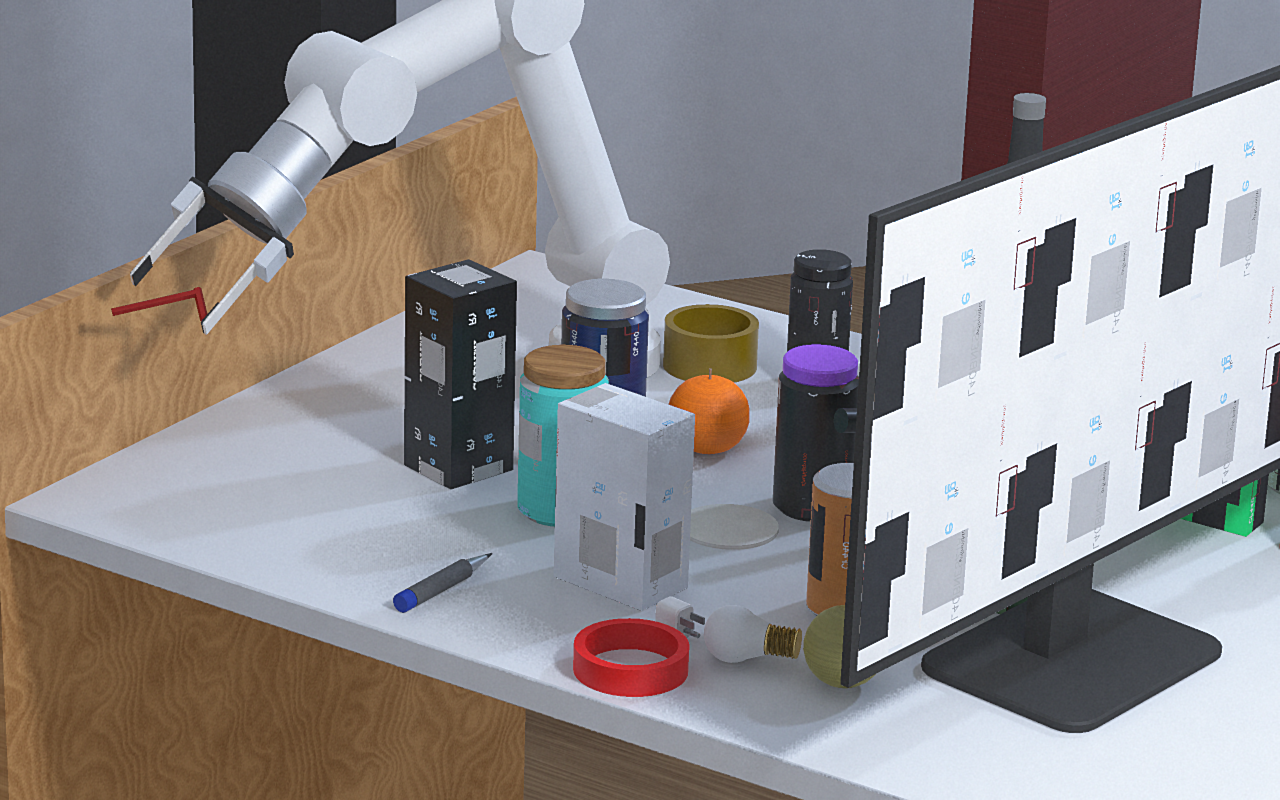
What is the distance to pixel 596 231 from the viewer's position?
335.0 cm

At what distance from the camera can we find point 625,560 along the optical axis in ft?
9.65

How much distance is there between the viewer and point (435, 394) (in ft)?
10.32

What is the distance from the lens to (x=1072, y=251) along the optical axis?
2.70 meters

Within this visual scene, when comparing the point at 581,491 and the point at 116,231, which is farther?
the point at 116,231

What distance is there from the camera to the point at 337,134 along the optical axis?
3.14 m

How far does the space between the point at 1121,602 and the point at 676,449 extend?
1.319ft

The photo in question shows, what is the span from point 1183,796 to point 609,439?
0.57 m

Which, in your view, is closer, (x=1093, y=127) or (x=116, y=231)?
(x=1093, y=127)

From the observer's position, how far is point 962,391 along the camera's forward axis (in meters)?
2.64

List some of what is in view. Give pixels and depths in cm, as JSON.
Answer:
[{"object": "jar", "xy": [820, 299], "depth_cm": 335.1}, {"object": "coaster", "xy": [732, 526], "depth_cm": 310.2}]

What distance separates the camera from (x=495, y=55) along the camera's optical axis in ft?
19.48

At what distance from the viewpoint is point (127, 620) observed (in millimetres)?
3292

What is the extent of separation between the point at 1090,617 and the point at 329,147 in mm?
797

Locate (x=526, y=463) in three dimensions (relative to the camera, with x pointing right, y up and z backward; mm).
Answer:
(-100, -56, -3085)

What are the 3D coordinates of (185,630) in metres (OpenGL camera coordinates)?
(-0.437, -0.222, -3.375)

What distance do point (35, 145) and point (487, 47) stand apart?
2.65 metres

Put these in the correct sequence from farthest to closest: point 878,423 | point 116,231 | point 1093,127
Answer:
point 116,231 → point 1093,127 → point 878,423
